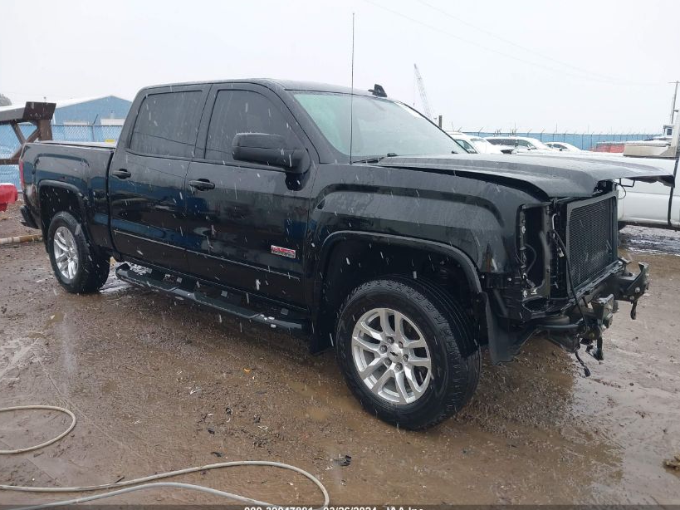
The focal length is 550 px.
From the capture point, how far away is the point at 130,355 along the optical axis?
4359 mm

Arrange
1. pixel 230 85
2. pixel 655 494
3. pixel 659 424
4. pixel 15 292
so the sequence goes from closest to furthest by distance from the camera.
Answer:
pixel 655 494 < pixel 659 424 < pixel 230 85 < pixel 15 292

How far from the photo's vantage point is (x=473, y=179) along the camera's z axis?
2863 millimetres

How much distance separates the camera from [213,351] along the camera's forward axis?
14.5 ft

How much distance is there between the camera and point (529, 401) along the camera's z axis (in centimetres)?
365

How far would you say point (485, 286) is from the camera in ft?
9.24

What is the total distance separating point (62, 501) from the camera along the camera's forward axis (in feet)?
8.60

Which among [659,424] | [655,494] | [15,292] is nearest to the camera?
[655,494]

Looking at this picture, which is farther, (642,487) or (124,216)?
(124,216)

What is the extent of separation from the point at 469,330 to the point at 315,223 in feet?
3.63

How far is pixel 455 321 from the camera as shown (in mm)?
3002

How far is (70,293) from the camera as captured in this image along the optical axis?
5.93m

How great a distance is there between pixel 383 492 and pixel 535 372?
1863 mm

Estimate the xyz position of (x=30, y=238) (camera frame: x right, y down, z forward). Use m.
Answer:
(-4.82, -0.25, 8.63)

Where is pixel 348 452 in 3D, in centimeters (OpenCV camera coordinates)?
(5, 109, 306)

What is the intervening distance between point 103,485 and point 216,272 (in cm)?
178

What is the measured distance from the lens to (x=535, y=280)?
2.87 metres

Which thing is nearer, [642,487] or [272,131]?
[642,487]

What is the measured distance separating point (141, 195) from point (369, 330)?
7.93ft

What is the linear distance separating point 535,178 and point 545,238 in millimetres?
306

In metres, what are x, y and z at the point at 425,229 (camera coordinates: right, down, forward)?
(0.45, -0.13, 2.94)

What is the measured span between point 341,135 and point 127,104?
52208 mm

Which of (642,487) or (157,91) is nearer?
(642,487)
